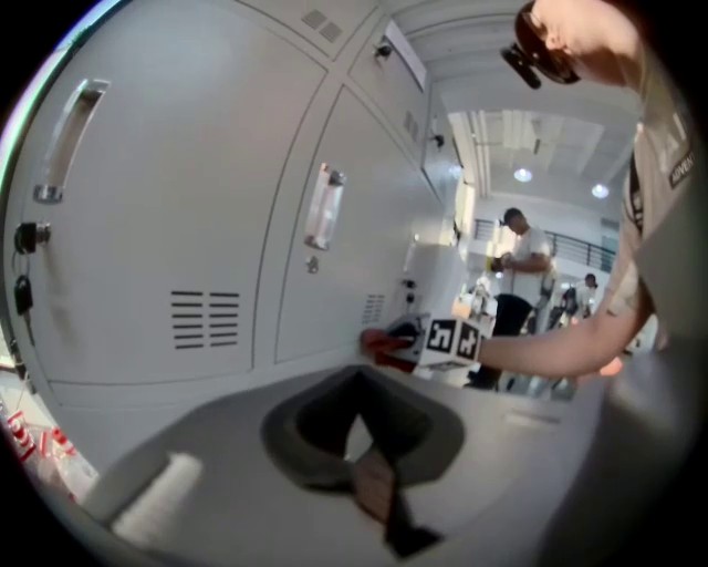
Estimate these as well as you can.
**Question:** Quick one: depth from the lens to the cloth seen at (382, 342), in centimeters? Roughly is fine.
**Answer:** 33 centimeters.

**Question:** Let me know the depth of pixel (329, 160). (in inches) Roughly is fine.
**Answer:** It's 8 inches away.

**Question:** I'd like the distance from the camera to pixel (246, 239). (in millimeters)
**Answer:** 148 millimeters, roughly.

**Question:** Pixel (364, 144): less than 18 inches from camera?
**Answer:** yep

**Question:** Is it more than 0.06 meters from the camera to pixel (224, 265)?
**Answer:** yep

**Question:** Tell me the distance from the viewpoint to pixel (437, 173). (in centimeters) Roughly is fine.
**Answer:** 48 centimeters, roughly.

